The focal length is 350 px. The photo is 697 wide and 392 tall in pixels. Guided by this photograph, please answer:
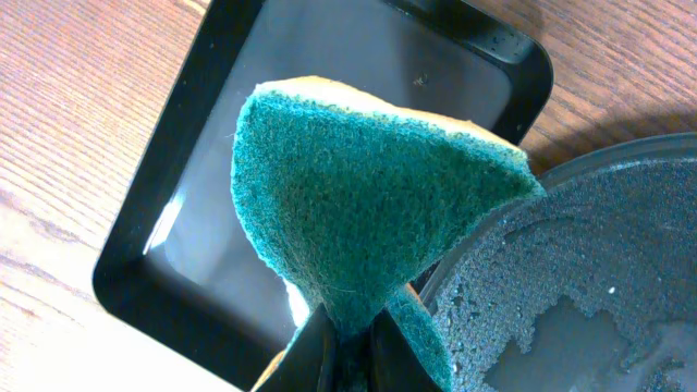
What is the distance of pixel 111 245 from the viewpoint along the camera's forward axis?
0.228m

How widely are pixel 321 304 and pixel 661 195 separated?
0.249 meters

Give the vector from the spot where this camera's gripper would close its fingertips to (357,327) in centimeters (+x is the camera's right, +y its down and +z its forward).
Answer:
(0.3, -0.4, -1.5)

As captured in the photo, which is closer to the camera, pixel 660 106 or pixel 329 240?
pixel 329 240

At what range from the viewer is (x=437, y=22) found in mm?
219

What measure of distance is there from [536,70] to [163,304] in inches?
11.41

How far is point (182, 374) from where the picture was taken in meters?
0.281

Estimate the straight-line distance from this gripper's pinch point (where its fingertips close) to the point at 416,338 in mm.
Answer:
20

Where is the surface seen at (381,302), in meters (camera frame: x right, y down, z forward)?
(0.007, 0.024, 0.081)

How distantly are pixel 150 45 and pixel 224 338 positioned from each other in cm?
21.6

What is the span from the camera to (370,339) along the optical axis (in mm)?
77

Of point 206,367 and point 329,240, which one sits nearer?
point 329,240

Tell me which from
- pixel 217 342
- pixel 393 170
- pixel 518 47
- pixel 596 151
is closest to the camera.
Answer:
pixel 393 170

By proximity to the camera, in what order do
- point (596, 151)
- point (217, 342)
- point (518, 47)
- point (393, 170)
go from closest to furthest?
point (393, 170) → point (518, 47) → point (596, 151) → point (217, 342)

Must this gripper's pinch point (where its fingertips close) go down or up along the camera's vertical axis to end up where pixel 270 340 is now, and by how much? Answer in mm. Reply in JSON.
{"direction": "down", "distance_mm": 76}

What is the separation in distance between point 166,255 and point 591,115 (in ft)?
1.018

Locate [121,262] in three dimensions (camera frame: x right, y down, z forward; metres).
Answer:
(-0.161, 0.047, 0.246)

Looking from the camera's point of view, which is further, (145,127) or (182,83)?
(145,127)

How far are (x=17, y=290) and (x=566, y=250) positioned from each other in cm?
41.8

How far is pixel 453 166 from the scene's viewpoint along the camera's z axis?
71 millimetres

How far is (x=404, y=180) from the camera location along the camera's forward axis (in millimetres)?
73

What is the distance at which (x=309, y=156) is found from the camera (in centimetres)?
7.4

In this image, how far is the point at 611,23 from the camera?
0.701ft

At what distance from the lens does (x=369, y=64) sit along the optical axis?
0.230 m

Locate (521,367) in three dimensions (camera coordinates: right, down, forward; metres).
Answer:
(0.121, 0.122, 0.250)

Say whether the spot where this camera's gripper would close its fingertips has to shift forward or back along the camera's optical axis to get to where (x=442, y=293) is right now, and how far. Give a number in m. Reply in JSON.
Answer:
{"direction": "forward", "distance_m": 0.151}

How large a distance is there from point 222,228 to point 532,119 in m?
0.213
